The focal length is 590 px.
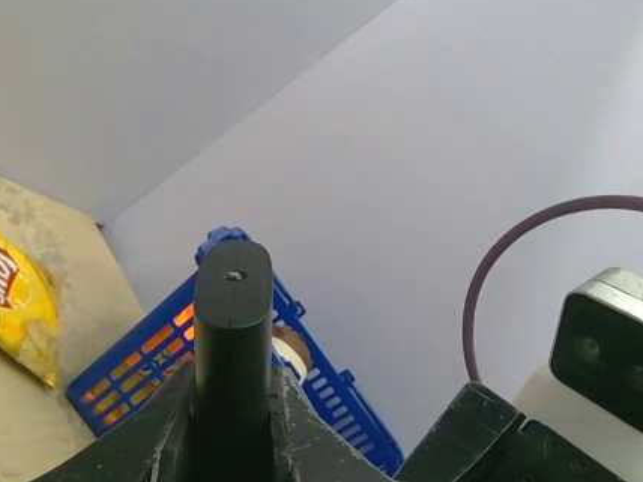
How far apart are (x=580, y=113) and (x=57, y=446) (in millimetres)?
785

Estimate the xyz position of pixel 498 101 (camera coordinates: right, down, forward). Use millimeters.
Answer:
(253, -200, 888)

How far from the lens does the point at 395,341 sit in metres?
0.841

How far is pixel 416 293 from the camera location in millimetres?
850

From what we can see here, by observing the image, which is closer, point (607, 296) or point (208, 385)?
point (208, 385)

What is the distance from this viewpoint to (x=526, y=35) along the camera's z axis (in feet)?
2.955

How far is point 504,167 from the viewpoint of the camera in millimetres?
864

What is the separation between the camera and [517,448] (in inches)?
7.81

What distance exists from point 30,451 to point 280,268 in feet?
1.628

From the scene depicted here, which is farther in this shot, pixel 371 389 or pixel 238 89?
pixel 238 89

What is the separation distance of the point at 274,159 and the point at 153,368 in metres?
0.484

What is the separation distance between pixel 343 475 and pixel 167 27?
2.364ft

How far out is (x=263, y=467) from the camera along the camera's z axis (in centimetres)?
10.7

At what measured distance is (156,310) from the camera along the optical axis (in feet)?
1.738

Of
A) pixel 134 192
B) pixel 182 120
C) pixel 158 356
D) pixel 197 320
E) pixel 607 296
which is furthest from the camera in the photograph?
pixel 134 192

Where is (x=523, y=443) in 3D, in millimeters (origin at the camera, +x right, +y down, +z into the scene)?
(68, 68, 198)

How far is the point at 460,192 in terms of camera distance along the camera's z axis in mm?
869

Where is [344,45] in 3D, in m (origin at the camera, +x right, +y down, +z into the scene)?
(0.035, -0.309, 0.962)

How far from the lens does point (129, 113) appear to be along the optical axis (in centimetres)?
79.1

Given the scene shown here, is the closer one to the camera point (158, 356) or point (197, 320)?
point (197, 320)

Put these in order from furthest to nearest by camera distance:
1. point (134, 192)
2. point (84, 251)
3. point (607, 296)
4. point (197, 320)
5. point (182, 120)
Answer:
point (134, 192) → point (182, 120) → point (84, 251) → point (607, 296) → point (197, 320)

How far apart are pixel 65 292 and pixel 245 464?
0.652 metres

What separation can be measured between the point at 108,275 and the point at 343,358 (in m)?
0.365
